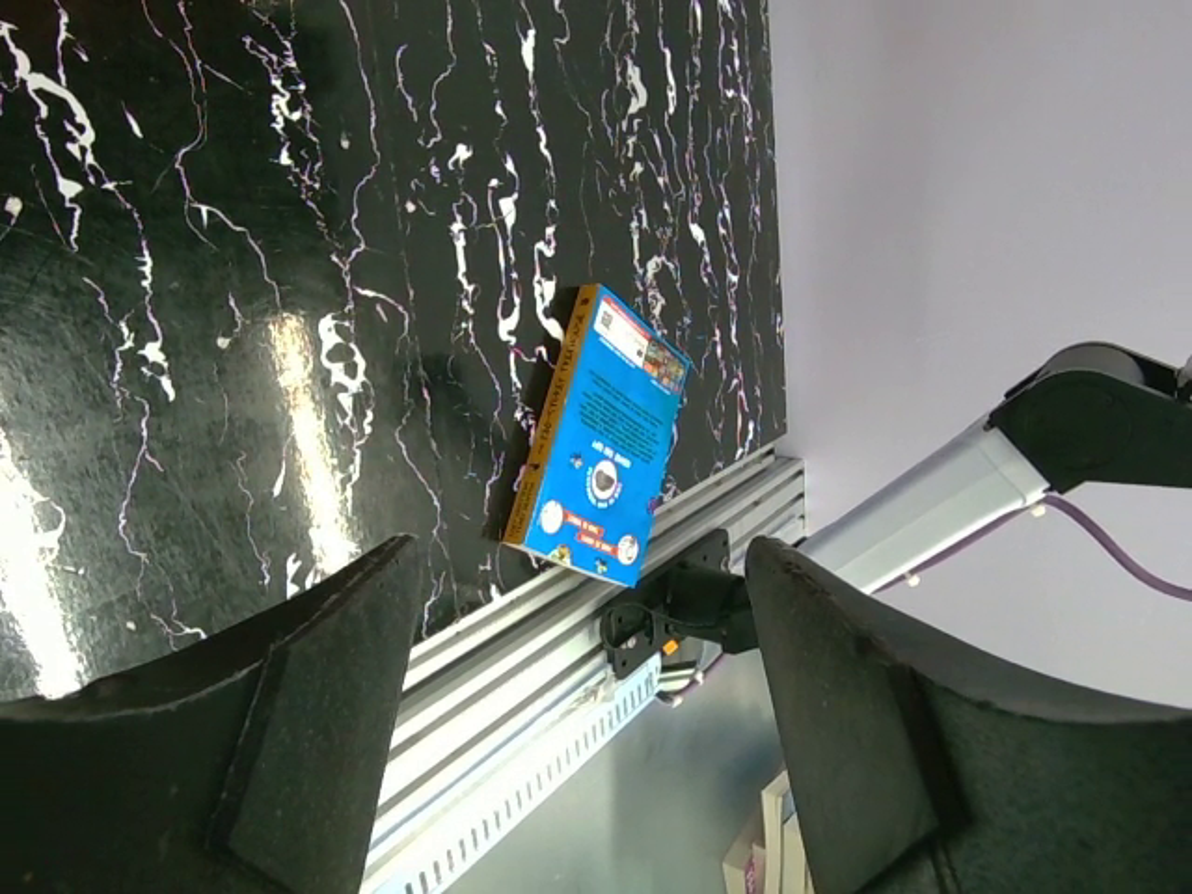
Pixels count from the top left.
The estimated length of the blue book is twenty centimetres.
The camera sees the blue book at a depth of fifty-four centimetres.
